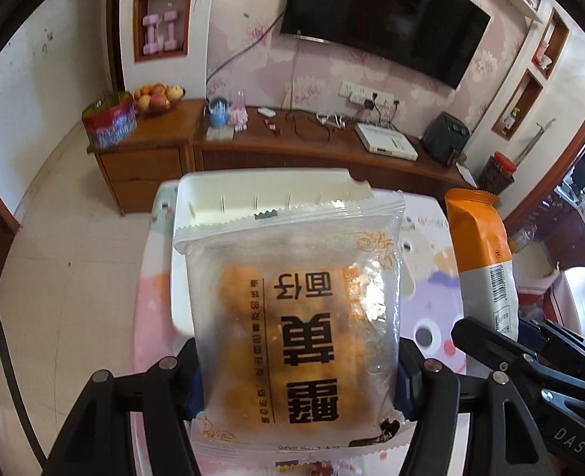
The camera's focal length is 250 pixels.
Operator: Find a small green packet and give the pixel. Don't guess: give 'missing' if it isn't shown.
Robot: missing
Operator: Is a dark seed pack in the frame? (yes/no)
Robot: no
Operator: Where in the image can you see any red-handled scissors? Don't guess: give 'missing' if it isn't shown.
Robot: missing
